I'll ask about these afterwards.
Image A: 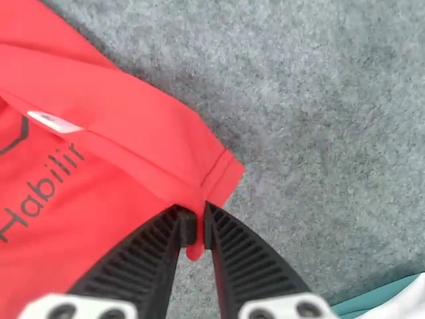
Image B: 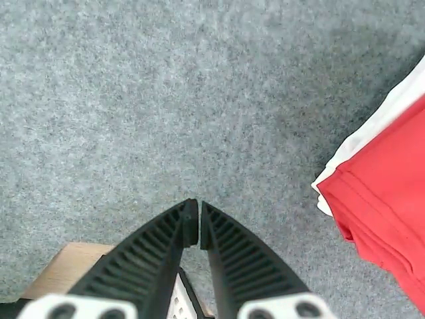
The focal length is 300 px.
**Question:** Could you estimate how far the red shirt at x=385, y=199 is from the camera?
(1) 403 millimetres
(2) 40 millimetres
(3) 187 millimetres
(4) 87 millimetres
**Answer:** 3

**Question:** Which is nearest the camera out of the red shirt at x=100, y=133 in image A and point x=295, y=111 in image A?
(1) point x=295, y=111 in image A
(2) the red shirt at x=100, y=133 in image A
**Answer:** 2

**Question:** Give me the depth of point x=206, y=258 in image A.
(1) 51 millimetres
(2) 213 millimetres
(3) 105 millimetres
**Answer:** 2

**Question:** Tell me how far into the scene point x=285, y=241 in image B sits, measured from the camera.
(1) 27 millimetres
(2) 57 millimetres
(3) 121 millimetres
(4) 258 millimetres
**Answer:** 4

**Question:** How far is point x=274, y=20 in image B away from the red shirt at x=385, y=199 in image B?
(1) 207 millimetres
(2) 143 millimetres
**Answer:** 2

